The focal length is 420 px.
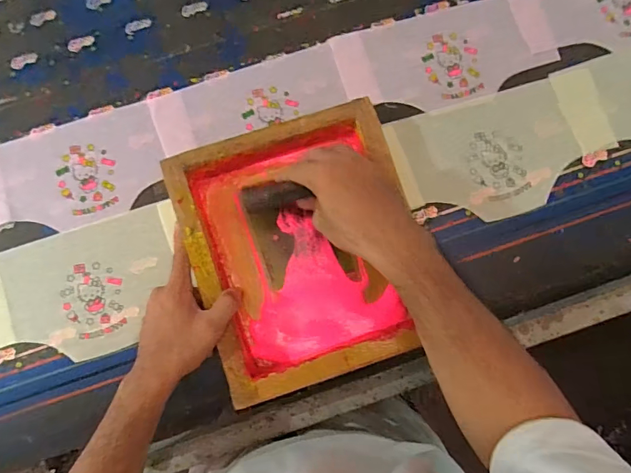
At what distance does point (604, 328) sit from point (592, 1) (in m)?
1.419

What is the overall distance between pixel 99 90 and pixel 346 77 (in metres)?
0.320

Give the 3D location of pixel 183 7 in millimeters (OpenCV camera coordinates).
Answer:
(-177, -306, 558)

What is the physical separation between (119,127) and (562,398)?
55.5 centimetres

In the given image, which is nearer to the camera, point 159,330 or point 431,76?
point 159,330

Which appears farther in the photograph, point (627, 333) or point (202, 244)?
point (627, 333)

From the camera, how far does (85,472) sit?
361 mm

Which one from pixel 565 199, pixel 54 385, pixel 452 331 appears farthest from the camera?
pixel 565 199

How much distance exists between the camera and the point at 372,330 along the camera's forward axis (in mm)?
508

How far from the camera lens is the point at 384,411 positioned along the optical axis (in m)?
0.613

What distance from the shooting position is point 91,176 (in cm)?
51.7

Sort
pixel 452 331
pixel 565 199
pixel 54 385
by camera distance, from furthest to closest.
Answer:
pixel 565 199 → pixel 54 385 → pixel 452 331

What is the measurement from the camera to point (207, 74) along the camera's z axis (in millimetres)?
543

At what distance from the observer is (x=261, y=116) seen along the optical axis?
21.16 inches

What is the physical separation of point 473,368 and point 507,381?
2.9 cm

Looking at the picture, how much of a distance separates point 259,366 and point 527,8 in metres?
0.591

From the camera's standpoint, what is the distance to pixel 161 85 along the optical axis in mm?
536

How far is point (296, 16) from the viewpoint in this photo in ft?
1.855

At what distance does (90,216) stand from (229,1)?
13.19 inches

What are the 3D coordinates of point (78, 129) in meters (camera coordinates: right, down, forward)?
(-0.302, -0.136, 0.524)

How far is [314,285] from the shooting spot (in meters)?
0.512

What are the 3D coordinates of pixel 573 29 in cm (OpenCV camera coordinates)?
(34.5, -27.7, 58.0)

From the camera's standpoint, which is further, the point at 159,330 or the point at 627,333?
the point at 627,333
